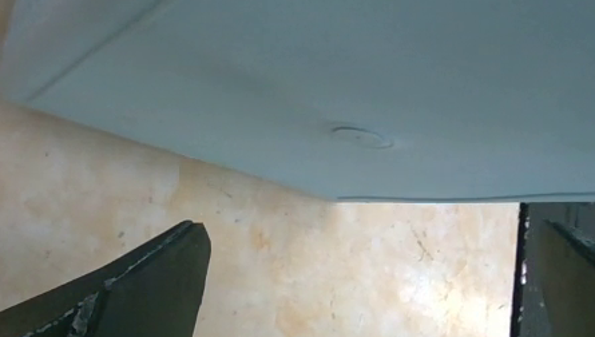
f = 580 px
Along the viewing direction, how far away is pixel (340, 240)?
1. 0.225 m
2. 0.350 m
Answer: 2.
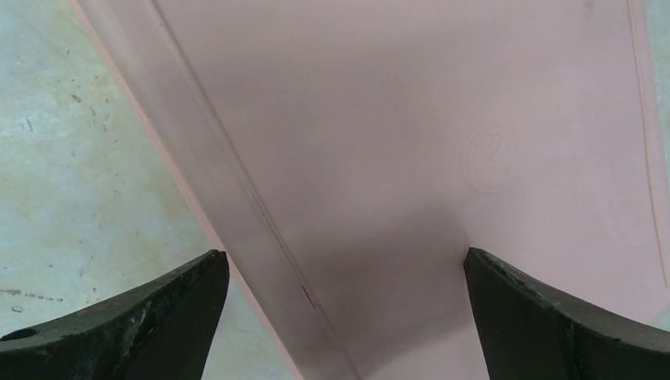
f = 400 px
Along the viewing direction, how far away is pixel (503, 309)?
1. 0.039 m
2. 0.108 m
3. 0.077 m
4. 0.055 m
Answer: 2.
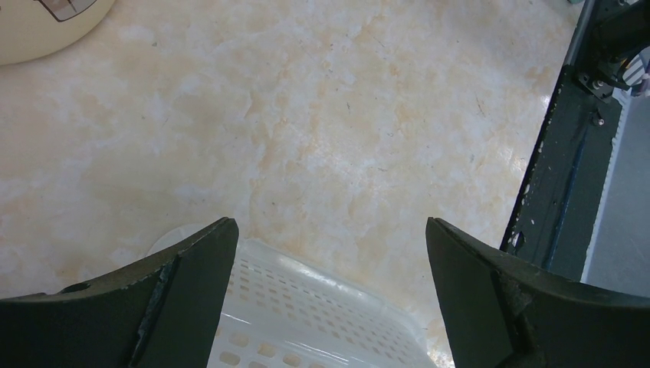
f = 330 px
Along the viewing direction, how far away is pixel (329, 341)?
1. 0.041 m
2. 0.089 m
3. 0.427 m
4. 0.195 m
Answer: 4.
